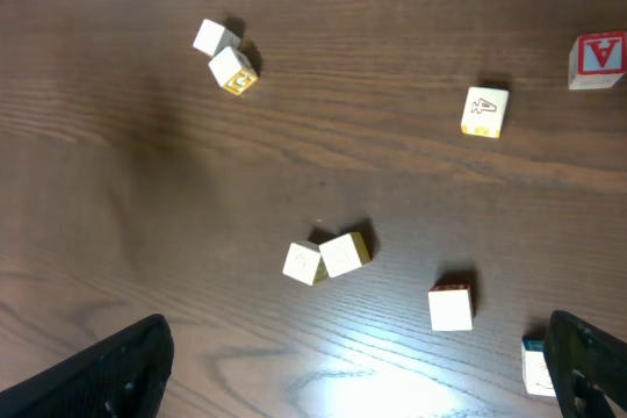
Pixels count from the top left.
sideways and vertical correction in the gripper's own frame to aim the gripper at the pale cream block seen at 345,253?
Left 0.6 centimetres, down 9.6 centimetres.
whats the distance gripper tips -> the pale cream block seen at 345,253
Approx. 22.3 centimetres.
